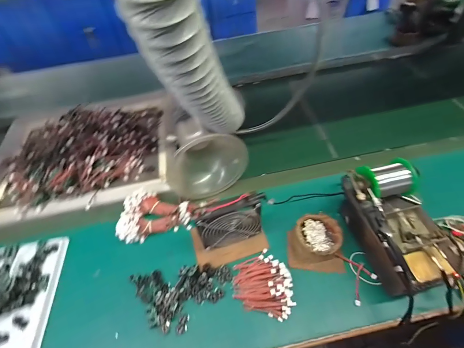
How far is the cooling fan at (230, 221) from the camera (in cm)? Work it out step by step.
Edge pixels: (196, 228), (266, 197)
True size ≈ 14.2 cm
Size in the image = √((266 − 196)² + (228 − 197)²) = 77 px
Focal length ≈ 250 px
Distance = focal length × true size ÷ size in the image = 250 × 14.2 ÷ 77 = 46.1 cm
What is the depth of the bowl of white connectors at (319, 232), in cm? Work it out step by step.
Edge pixels: (296, 232), (342, 233)
True size ≈ 9.0 cm
Size in the image = √((342 − 296)² + (233 − 232)²) = 46 px
Distance = focal length × true size ÷ size in the image = 250 × 9.0 ÷ 46 = 48.9 cm
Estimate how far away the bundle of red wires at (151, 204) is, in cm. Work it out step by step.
Edge pixels: (120, 215), (195, 215)
True size ≈ 16.6 cm
Size in the image = 195 − 120 = 75 px
Distance = focal length × true size ÷ size in the image = 250 × 16.6 ÷ 75 = 55.3 cm
